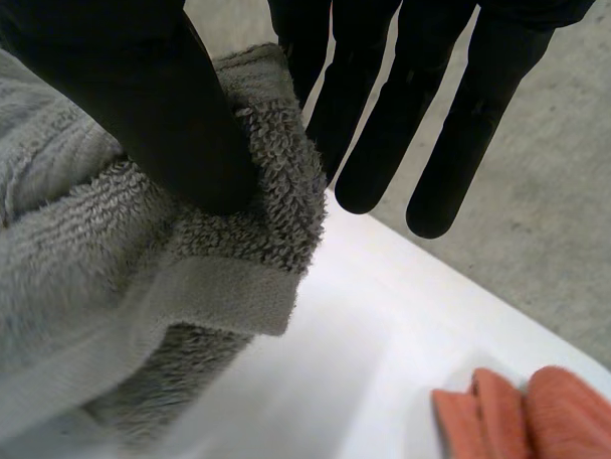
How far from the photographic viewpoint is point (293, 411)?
0.286m

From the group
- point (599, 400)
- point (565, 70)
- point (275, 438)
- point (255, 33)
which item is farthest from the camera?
point (255, 33)

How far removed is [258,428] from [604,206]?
20.41 inches

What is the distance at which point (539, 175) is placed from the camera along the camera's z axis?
1.759 feet

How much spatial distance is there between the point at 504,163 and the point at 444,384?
0.332 m

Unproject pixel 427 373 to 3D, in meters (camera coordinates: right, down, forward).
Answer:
(0.115, 0.136, 0.374)

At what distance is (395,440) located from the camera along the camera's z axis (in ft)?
0.973

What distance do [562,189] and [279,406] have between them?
0.475 meters

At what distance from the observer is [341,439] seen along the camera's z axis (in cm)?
28.3

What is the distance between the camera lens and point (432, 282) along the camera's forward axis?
551 millimetres

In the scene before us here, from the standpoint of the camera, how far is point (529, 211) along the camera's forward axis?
1.819 feet

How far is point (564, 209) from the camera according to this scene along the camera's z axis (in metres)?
0.535

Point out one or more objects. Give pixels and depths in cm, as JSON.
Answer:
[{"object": "soft orange cloth", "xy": [537, 419], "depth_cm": 32.6}]

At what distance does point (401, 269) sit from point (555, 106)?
0.952 ft

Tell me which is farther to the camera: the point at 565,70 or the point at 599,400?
the point at 565,70

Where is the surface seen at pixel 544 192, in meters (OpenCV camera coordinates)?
(0.328, -0.051, 0.539)

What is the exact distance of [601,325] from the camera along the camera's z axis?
556 mm

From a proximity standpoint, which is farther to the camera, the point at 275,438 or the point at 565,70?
the point at 565,70
